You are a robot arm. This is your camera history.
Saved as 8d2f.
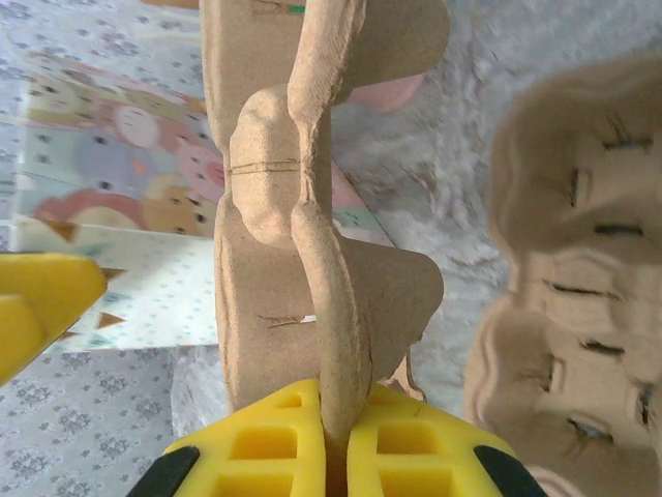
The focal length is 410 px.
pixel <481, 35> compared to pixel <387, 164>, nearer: pixel <481, 35>
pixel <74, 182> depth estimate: 0.21 m
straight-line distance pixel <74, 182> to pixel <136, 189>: 0.03 m
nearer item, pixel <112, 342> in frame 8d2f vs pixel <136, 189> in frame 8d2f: pixel <136, 189> in frame 8d2f
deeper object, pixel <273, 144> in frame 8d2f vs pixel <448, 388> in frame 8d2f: pixel <448, 388> in frame 8d2f
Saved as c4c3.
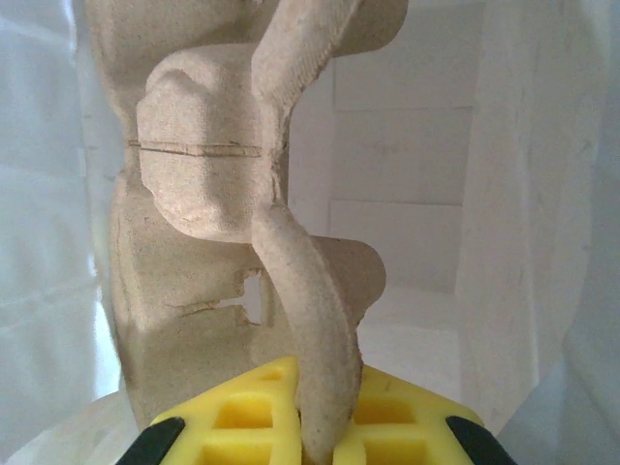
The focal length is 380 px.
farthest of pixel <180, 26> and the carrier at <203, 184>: pixel <180, 26>
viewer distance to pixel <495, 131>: 0.27 m
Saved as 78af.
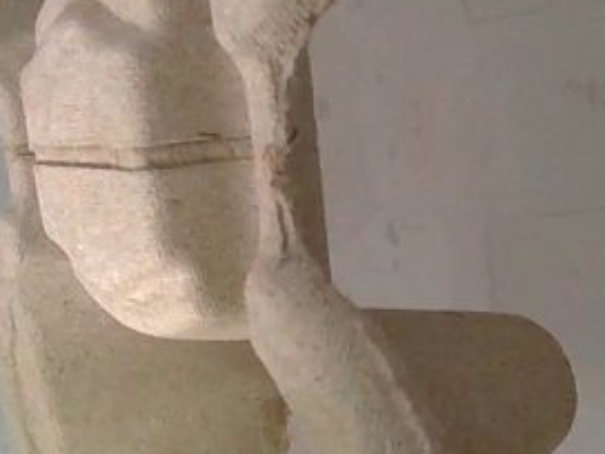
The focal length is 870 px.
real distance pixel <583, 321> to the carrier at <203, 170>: 0.25 m
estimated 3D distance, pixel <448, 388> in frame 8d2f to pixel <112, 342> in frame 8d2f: 0.24 m
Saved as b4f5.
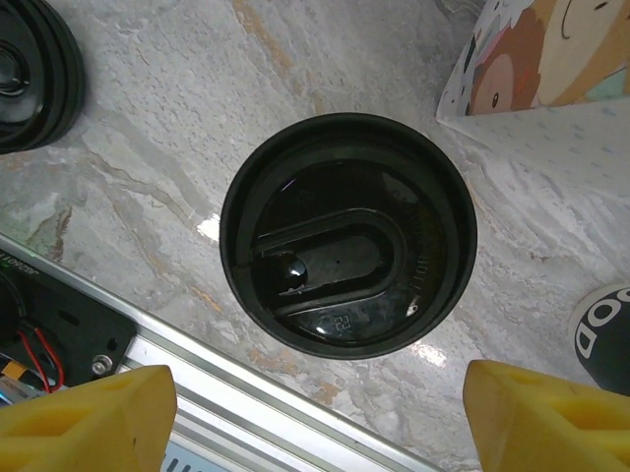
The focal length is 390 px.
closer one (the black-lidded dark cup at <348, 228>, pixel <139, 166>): the black-lidded dark cup at <348, 228>
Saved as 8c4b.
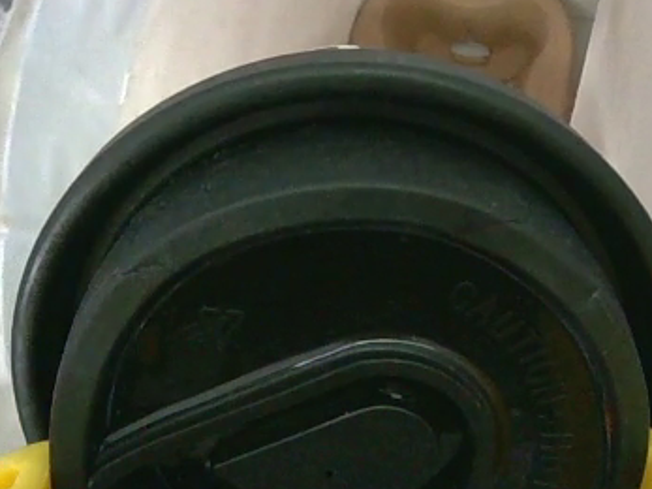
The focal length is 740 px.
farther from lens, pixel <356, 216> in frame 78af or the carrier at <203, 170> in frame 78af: pixel <356, 216> in frame 78af
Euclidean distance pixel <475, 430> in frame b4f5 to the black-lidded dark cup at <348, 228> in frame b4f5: 0.06 m
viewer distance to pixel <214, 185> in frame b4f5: 0.24 m
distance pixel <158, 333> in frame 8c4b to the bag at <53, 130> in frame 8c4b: 0.11 m
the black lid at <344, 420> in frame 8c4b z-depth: 0.08 m
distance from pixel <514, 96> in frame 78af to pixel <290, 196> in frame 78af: 0.24 m
